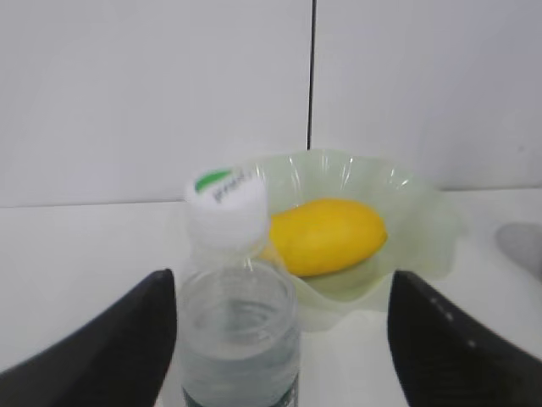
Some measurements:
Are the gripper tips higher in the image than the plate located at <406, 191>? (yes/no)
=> No.
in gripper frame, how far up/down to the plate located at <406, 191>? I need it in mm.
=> Move the gripper 71mm down.
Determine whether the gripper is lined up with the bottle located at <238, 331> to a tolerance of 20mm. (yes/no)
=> No
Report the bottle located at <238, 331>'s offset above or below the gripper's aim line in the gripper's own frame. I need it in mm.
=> It's 42mm down in the gripper's frame.
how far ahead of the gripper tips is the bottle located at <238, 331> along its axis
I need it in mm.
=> 36mm along the approach axis.
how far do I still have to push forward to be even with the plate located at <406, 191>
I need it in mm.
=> Approximately 265mm.
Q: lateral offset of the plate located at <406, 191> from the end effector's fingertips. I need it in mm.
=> Just about 124mm to the right.
